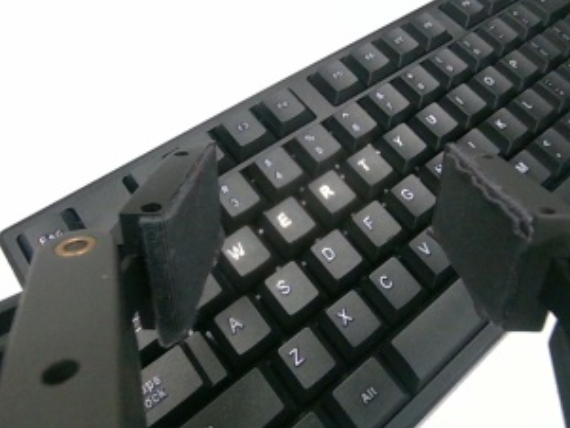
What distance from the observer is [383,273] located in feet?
0.443

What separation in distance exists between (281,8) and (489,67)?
0.114 meters

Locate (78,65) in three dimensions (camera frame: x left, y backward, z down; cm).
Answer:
(9.8, -19.6, -7.1)

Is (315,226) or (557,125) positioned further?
(557,125)

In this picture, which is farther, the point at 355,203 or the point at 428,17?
the point at 428,17

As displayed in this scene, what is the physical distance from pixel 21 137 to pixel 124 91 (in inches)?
1.83

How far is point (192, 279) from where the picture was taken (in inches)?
3.56

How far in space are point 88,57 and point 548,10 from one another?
23.0 centimetres

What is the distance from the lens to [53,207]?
0.464 ft

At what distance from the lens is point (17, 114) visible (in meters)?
0.181

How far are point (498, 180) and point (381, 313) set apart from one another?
64mm

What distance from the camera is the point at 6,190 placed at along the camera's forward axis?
163mm

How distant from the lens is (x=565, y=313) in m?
0.068

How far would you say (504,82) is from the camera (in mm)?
178

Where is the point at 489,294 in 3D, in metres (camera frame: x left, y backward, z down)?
(-0.042, -0.083, 0.017)

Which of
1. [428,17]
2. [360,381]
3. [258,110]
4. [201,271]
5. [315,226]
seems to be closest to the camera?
[201,271]

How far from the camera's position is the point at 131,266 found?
7.6 cm

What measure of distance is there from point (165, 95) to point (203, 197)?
0.112m

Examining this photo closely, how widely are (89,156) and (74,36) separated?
0.076m

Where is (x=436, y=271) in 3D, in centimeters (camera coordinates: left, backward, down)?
(-5.1, -13.6, 1.9)

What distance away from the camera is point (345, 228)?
0.145 meters

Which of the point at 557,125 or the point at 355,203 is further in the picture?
the point at 557,125

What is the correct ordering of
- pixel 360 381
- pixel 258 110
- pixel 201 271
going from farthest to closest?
pixel 258 110 > pixel 360 381 > pixel 201 271
